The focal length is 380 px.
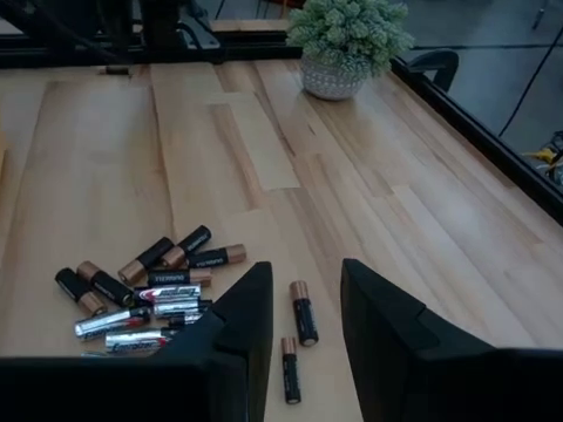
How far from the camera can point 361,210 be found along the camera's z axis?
38.6cm

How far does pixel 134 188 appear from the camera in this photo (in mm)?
369

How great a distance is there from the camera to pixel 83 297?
267mm

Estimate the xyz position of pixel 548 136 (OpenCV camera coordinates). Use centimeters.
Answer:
(152.0, -42.5, 224.6)

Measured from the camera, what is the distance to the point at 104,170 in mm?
382

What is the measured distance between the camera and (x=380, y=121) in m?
0.519

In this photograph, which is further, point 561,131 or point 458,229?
point 561,131

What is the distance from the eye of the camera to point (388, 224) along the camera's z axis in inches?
14.84

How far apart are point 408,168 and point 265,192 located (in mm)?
176

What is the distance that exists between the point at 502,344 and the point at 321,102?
366 millimetres

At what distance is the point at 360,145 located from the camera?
47.0 centimetres

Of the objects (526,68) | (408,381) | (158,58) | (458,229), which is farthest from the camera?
(526,68)

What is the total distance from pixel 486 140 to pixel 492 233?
0.158 meters

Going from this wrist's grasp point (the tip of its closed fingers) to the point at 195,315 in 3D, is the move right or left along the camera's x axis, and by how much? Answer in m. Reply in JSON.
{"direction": "left", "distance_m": 0.068}

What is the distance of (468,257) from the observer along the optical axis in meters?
0.359

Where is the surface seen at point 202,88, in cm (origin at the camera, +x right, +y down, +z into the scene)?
(-11.0, -17.0, 52.6)

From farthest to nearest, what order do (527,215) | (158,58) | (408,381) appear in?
(158,58) → (527,215) → (408,381)

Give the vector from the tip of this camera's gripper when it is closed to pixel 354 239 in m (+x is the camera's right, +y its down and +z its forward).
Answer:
(0.062, 0.007, 0.247)

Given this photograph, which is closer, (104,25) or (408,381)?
(408,381)

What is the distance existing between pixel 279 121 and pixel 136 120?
0.176m

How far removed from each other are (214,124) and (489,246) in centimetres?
32.6

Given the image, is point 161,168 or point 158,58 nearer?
point 161,168

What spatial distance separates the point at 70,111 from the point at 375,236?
1.251ft

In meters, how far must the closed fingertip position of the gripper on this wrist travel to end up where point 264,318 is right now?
0.032

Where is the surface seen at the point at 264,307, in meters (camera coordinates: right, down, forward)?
(-0.004, 0.020, 0.079)

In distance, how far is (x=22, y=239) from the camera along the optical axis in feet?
1.011

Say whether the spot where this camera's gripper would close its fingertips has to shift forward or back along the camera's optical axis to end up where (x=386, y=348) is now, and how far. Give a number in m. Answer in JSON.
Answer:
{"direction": "back", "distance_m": 0.038}
